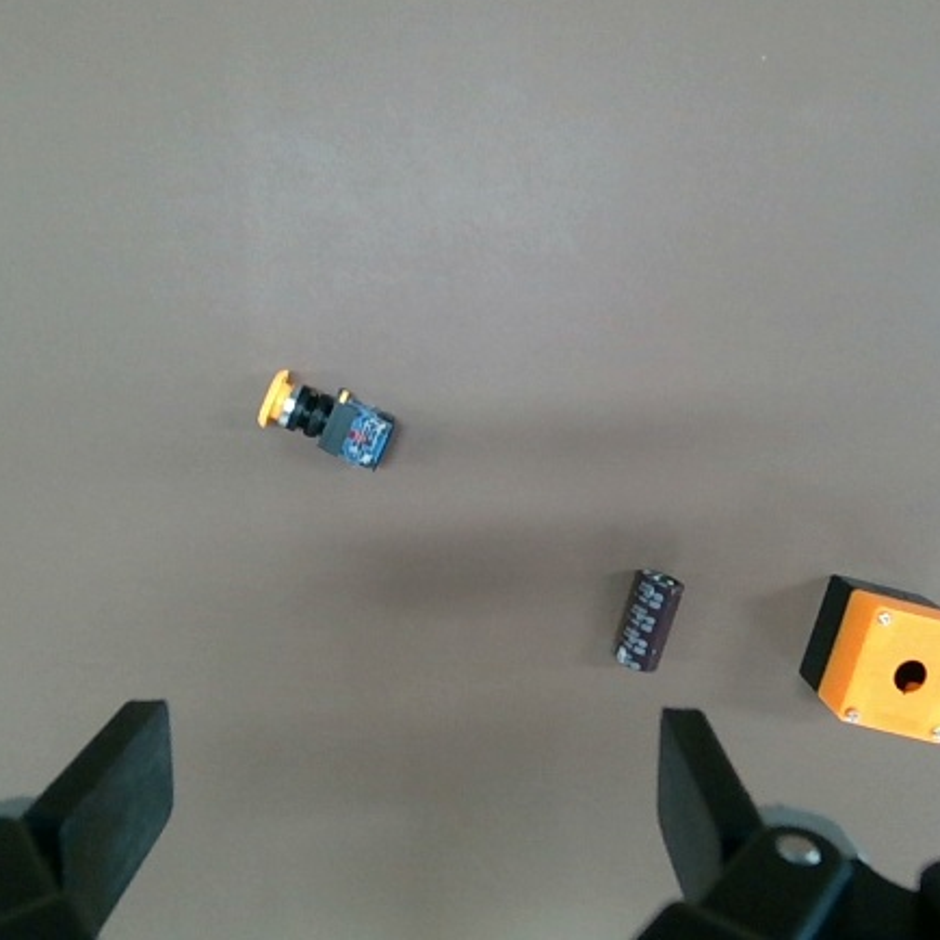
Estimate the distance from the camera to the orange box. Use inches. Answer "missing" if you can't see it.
20.1 in
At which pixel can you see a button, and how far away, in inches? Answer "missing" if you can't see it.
(325,423), 20.4 in
